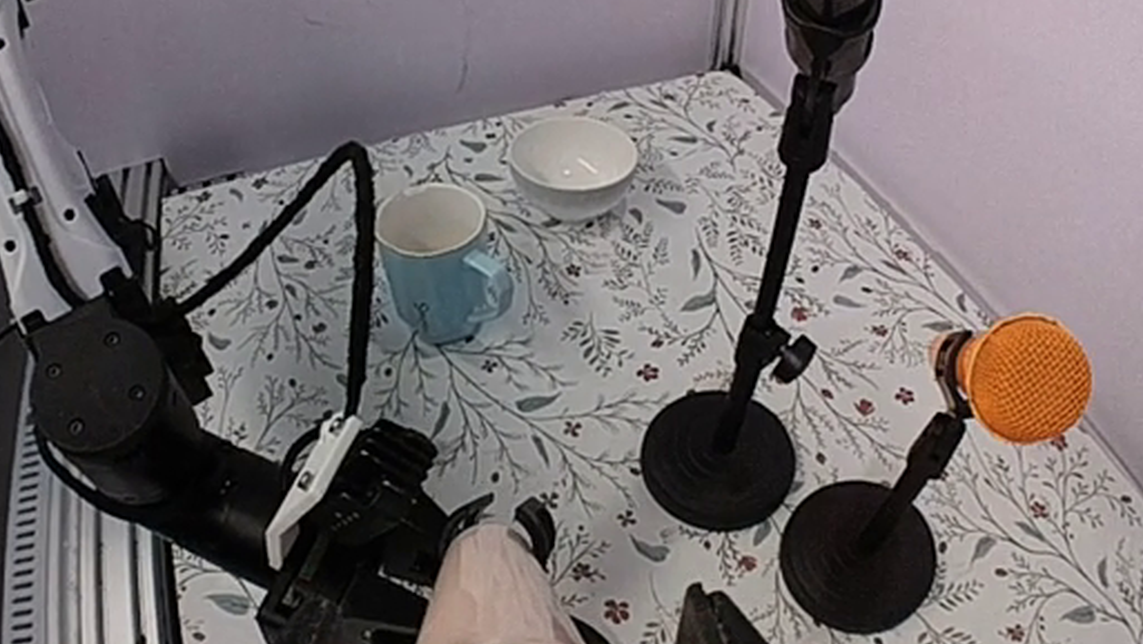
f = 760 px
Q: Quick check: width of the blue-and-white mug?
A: 0.074 m
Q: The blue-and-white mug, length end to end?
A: 0.122 m
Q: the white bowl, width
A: 0.113 m
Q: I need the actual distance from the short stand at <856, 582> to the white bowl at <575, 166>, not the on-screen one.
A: 0.452 m
